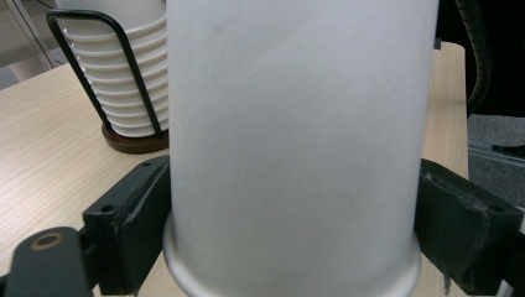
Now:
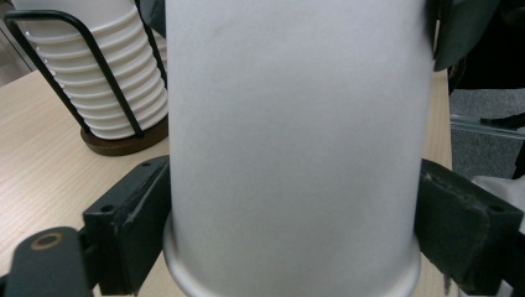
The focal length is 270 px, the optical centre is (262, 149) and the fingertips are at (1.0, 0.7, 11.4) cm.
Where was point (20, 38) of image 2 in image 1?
[58, 35]
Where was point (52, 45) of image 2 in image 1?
[87, 43]
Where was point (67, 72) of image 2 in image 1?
[97, 69]
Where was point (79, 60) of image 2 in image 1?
[111, 58]
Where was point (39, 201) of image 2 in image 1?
[58, 191]
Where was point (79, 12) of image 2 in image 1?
[118, 14]
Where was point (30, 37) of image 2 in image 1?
[67, 35]
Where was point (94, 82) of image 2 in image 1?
[122, 81]
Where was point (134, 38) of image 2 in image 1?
[164, 41]
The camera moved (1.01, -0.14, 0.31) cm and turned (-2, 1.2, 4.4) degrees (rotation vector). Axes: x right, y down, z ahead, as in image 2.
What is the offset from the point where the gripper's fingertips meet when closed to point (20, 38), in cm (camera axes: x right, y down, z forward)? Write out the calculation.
Match in image 1: (58, 35)
Lens distortion: small
Without the rotation = (58, 35) rotated by (2, -1.2, -4.4) degrees = (37, 39)
Disparity in x = 37 − 20 = 17 px
Pixels from centre = 37 − 262 = -225 px
Depth = (focal length × move right − pixels from centre × move ahead) / disparity = (270 × 1.01 − (-225) × 0.31) / 17 = (272.7 − (-69.75)) / 17 = 342.45 / 17 = 20.1 cm
Right of the camera ≈ -18.2 cm
Down from the camera ≈ -8.3 cm
Offset = (right, down, depth) − fingertips = (-18.2, -8.3, 20.1) − (1.0, 0.7, 11.4) = (-19.2, -9.0, 8.7) cm
Would closing now pinch that exact spot? no
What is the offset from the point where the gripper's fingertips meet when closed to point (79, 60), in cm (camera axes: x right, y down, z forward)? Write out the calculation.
Match in image 1: (111, 58)
Lens distortion: small
Without the rotation = (111, 58) rotated by (2, -1.2, -4.4) degrees = (95, 59)
Disparity in x = 95 − 79 = 16 px
Pixels from centre = 95 − 262 = -167 px
Depth = (focal length × move right − pixels from centre × move ahead) / disparity = (270 × 1.01 − (-167) × 0.31) / 16 = (272.7 − (-51.77)) / 16 = 324.47 / 16 = 20.3 cm
Right of the camera ≈ -13.9 cm
Down from the camera ≈ -6.8 cm
Offset = (right, down, depth) − fingertips = (-13.9, -6.8, 20.3) − (1.0, 0.7, 11.4) = (-14.9, -7.5, 8.9) cm
Would closing now pinch that exact spot? no
